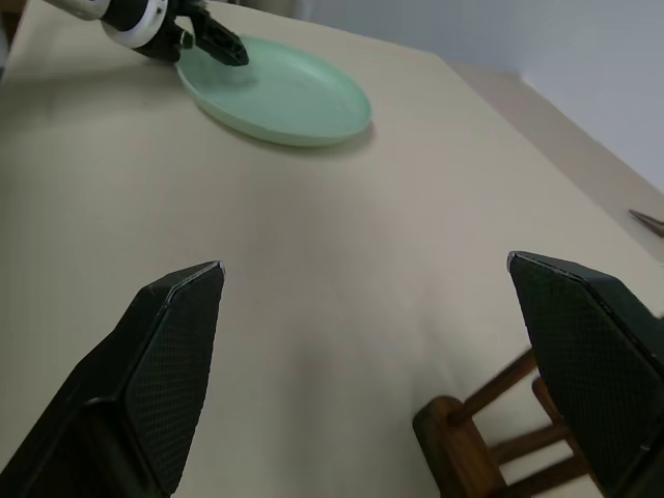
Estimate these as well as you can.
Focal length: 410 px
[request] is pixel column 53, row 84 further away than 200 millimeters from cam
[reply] Yes.
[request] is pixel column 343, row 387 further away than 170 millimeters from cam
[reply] Yes.
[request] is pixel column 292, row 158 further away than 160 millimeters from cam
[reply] Yes.
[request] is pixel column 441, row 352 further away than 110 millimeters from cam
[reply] Yes.
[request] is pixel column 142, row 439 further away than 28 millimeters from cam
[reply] Yes.
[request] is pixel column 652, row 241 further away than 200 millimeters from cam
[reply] Yes.
